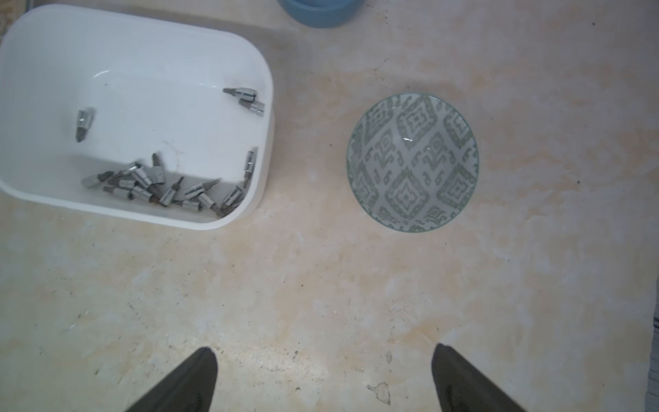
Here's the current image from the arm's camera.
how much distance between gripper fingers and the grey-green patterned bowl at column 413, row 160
21.4cm
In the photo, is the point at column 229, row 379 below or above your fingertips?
below
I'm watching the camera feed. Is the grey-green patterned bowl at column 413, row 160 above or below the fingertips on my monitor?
above
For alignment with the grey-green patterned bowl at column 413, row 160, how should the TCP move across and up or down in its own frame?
right by 9.5cm, then up by 2.7cm
